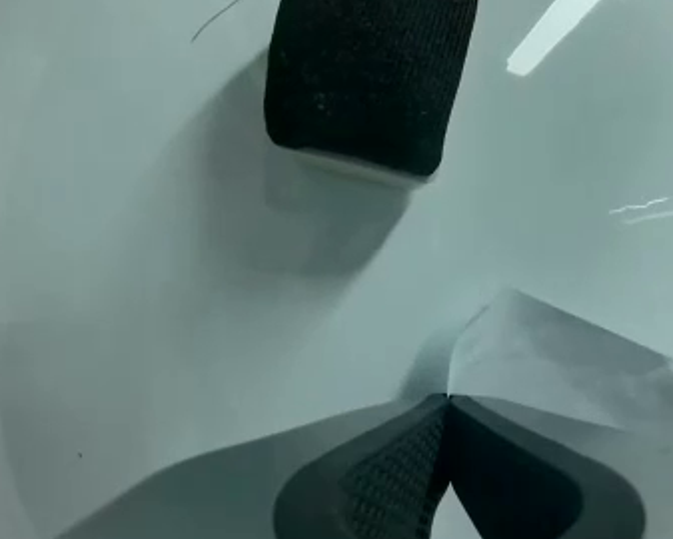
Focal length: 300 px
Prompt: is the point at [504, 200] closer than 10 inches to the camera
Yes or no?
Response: Yes.

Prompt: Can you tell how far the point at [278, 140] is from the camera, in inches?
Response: 3.2 inches.

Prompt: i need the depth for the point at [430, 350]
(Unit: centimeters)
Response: 11.0 centimeters.

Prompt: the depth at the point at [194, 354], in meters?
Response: 0.120 meters.

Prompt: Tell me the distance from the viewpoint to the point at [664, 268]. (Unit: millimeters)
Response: 96 millimeters.

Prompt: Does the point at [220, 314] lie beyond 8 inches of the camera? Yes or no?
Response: No.

